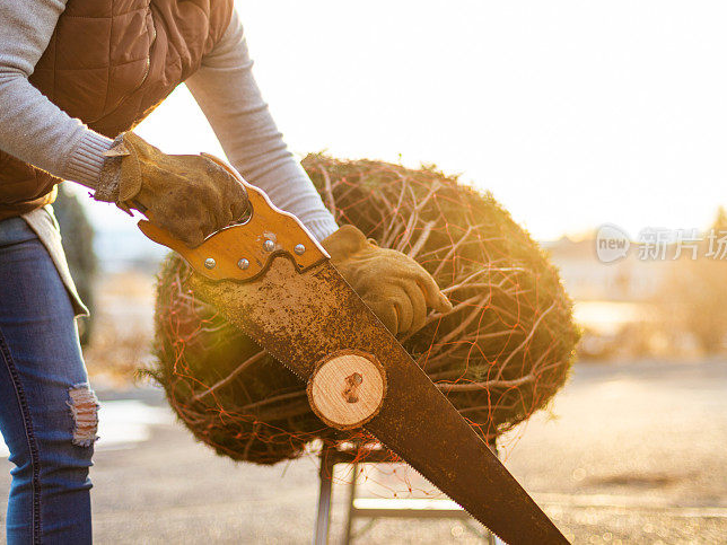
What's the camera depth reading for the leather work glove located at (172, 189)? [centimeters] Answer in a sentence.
It's 98.5 centimeters away.

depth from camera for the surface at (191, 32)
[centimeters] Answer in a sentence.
I'd estimate 114.3 centimeters.

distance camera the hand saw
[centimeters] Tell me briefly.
Depth: 107.0 centimeters.

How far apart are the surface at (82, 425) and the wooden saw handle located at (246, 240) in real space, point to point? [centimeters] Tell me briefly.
~33.1 centimeters

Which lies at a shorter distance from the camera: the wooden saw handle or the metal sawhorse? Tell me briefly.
The wooden saw handle, it seems.

